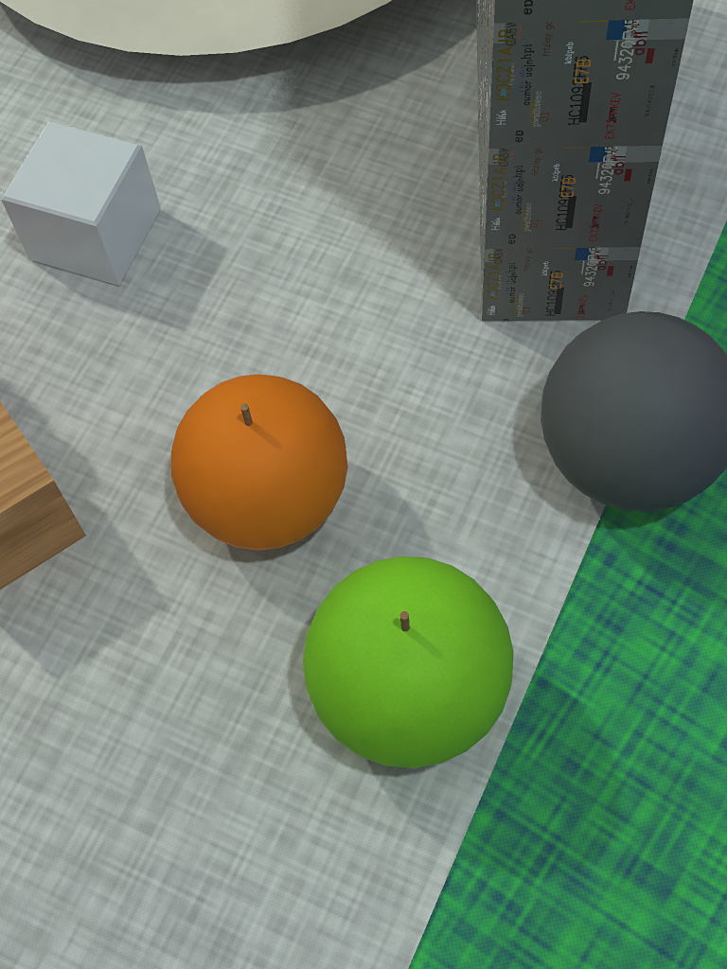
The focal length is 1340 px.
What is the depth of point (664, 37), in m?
0.375
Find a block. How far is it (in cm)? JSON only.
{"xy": [82, 202], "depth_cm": 49.3}
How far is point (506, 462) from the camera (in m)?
0.479
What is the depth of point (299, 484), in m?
0.429
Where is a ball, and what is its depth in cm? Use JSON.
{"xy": [638, 412], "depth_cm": 41.5}
